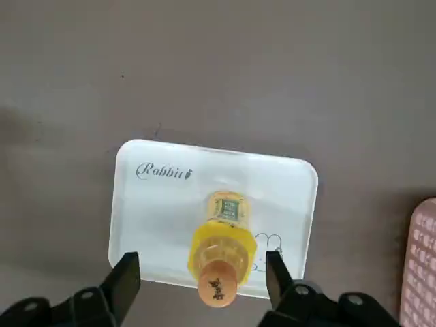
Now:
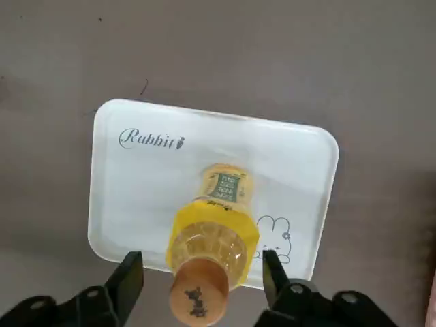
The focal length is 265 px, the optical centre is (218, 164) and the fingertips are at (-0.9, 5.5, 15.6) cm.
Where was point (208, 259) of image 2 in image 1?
[222, 260]
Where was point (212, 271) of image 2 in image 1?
[226, 267]
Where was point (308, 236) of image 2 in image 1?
[297, 248]
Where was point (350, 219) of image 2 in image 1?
[331, 234]
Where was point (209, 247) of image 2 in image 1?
[221, 254]
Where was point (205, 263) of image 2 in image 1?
[221, 262]
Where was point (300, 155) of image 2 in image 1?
[286, 182]
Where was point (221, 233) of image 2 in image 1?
[229, 244]
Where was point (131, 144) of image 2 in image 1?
[146, 176]
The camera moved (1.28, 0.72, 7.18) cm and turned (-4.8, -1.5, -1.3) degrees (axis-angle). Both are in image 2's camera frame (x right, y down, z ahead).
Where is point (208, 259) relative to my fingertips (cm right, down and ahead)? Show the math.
In image 1: (222, 260)
Lens distortion: small
With the camera's turn undone = (222, 260) rotated by (4.8, 1.5, 1.3) degrees = (227, 236)
Shift in y = 236 - 259 = -23 px
Pixels from centre = 236 - 164 = 72 px
Depth = (focal length * move down - pixels from centre * move ahead) / shift = (265 * 0.72 - 72 * 7.18) / (-23) = (190.8 - 516.96) / (-23) = -326.16 / (-23) = 14.2 cm
Right of the camera = (x - centre x) * depth / focal length = (208 - 218) * 14.2 / 265 = -0.5 cm
Down from the camera = (y - centre y) * depth / focal length = (259 - 164) * 14.2 / 265 = 5.1 cm
From the fingertips = (right, down, depth) - fingertips = (-0.5, 5.1, 14.2) - (-0.9, 5.5, 15.6) = (0.4, -0.4, -1.4) cm
Between the fingers? yes
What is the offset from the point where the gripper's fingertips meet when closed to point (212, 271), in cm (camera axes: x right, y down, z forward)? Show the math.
In image 1: (226, 267)
Lens distortion: small
With the camera's turn undone = (226, 267) rotated by (4.8, 1.5, 1.3) degrees = (231, 243)
Shift in y = 243 - 271 = -28 px
Pixels from centre = 243 - 164 = 79 px
Depth = (focal length * move down - pixels from centre * move ahead) / shift = (265 * 0.72 - 79 * 7.18) / (-28) = (190.8 - 567.22) / (-28) = -376.42 / (-28) = 13.4 cm
Right of the camera = (x - centre x) * depth / focal length = (212 - 218) * 13.4 / 265 = -0.3 cm
Down from the camera = (y - centre y) * depth / focal length = (271 - 164) * 13.4 / 265 = 5.4 cm
From the fingertips = (right, down, depth) - fingertips = (-0.3, 5.4, 13.4) - (-0.9, 5.5, 15.6) = (0.6, -0.1, -2.2) cm
Between the fingers? yes
